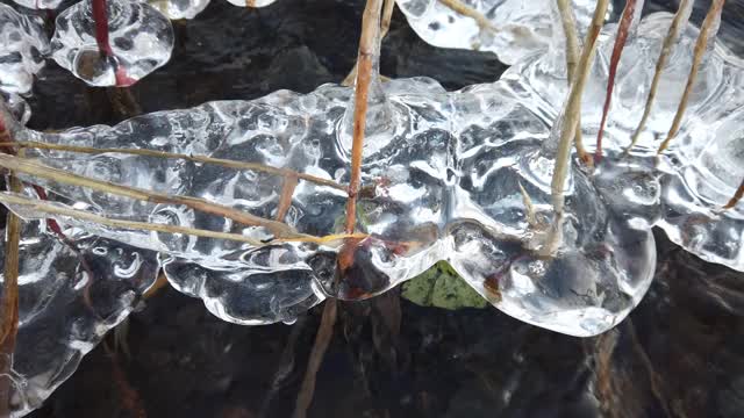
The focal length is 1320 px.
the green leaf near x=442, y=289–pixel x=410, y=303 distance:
0.4 inches.
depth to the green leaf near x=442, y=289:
16.9 inches.
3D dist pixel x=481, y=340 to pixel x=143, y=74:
6.3 inches.
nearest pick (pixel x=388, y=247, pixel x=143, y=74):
Pixel x=388, y=247.
